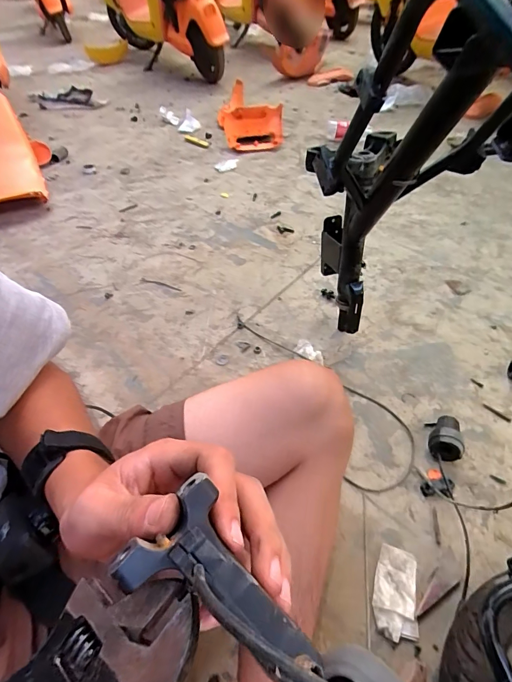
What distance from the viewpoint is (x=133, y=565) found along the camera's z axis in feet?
0.475

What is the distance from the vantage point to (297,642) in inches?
4.99

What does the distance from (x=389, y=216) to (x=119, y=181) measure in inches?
34.65

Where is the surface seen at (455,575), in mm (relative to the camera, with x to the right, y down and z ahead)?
(267, 314, 506)

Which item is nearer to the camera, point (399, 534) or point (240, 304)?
point (399, 534)

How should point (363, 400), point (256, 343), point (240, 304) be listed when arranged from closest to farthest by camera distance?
point (363, 400) → point (256, 343) → point (240, 304)

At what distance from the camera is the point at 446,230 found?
1081 millimetres

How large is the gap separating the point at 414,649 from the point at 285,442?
326 millimetres

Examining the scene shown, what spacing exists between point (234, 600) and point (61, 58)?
270.4 cm

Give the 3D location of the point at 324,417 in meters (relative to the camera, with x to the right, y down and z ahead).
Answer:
(0.071, 0.080, 0.393)

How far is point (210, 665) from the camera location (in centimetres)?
45.8

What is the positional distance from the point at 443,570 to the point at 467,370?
0.388 metres

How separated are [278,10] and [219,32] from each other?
0.624 meters

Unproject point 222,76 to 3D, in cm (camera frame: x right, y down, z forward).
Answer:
(-15.2, -121.3, 173.0)

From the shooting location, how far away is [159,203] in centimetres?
117.9

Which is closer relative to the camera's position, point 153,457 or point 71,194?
point 153,457

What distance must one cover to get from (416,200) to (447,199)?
0.106 meters

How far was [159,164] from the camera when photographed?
52.96 inches

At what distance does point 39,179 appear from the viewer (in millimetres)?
1241

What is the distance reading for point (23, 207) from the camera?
3.843 feet

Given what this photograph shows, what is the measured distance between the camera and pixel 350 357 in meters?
0.775

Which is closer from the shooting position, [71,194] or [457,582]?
[457,582]

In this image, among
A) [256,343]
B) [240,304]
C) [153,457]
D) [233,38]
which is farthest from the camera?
[233,38]
